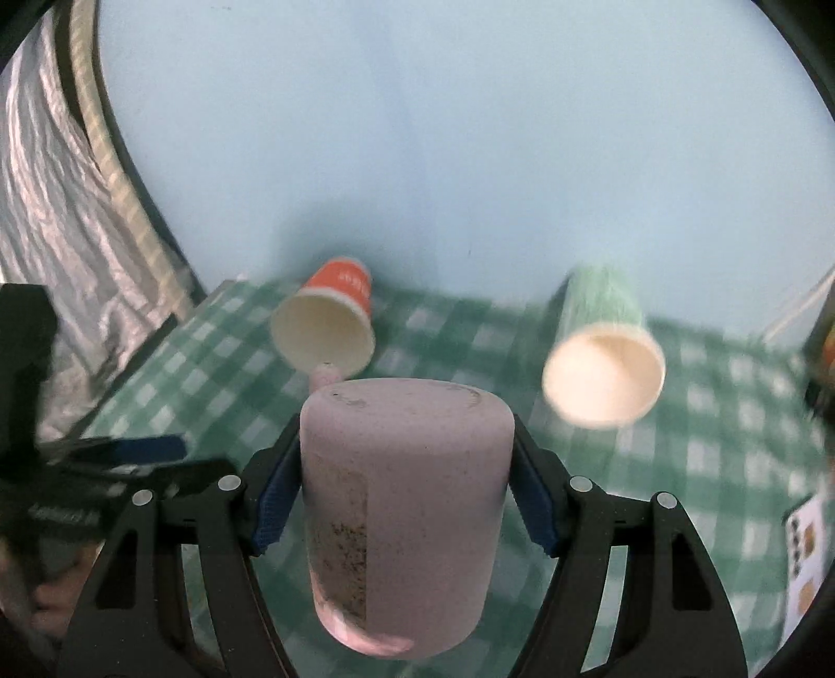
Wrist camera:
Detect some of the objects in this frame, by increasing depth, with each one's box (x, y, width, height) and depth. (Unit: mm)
1. green paper cup: [542, 267, 123, 162], 228 mm
2. red paper cup: [271, 257, 104, 121], 259 mm

